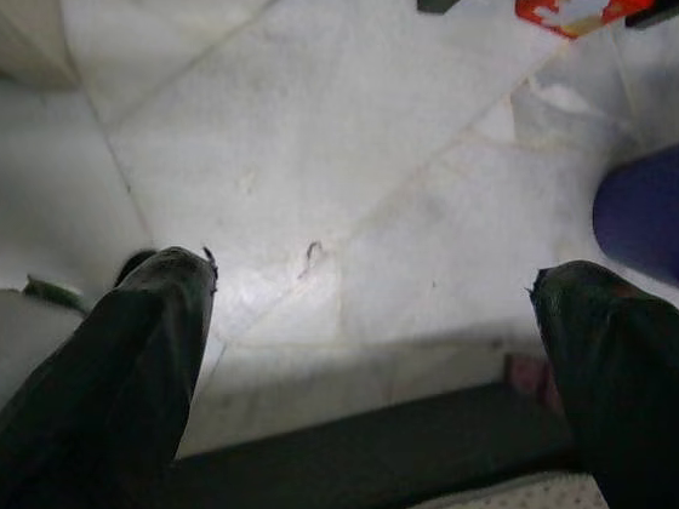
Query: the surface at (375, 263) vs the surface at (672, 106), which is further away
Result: The more distant is the surface at (672, 106).
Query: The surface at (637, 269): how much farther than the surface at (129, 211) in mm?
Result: Estimated 155mm.
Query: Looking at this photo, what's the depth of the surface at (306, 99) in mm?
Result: The camera is 606mm from the surface at (306, 99).
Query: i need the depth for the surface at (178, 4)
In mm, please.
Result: 555mm.
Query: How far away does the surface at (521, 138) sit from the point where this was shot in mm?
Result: The surface at (521, 138) sits about 698mm away.
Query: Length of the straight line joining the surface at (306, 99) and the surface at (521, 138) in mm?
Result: It comes to 318mm.
